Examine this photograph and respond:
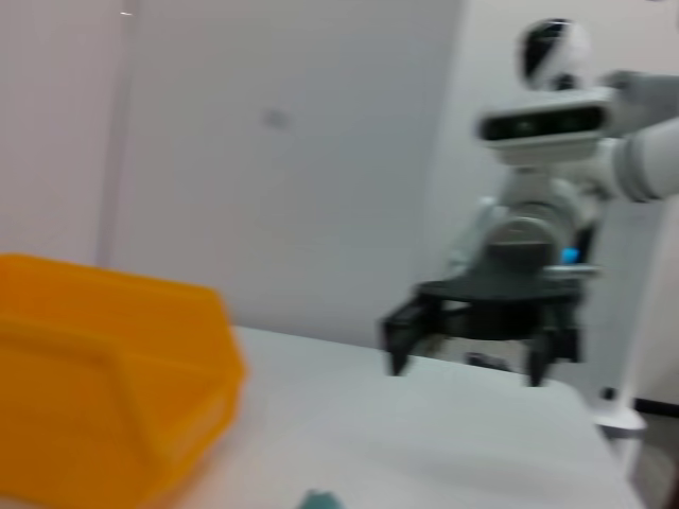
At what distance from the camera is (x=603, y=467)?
0.56m

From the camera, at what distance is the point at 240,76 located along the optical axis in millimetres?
807

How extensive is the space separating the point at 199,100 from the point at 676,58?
204.3 centimetres

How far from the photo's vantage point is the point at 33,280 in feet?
1.70

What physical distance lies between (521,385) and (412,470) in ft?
0.89

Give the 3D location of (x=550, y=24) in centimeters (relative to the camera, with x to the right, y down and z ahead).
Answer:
(65.3, -70.0, 196.2)

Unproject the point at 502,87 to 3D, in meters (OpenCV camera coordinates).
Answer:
(0.578, -0.580, 2.219)

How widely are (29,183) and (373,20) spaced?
430 mm

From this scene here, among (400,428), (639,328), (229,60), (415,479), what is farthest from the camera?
(639,328)

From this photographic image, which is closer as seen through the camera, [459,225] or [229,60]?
[229,60]

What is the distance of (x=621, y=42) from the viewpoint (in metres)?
2.26

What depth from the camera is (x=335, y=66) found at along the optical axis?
792mm

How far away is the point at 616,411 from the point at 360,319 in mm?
1368

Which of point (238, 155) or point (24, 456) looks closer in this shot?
point (24, 456)

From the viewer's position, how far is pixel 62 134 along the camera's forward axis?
2.309ft

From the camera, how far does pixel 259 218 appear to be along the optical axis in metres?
0.83

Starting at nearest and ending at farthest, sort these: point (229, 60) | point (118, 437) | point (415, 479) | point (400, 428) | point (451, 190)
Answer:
point (118, 437)
point (415, 479)
point (400, 428)
point (229, 60)
point (451, 190)

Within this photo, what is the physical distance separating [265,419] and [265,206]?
1.097ft

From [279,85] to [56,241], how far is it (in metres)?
0.32

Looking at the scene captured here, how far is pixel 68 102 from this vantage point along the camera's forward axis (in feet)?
2.32

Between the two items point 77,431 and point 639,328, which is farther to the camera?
point 639,328

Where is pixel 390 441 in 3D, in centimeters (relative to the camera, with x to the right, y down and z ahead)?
(5.0, 15.8, 55.4)

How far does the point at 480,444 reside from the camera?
0.57 metres
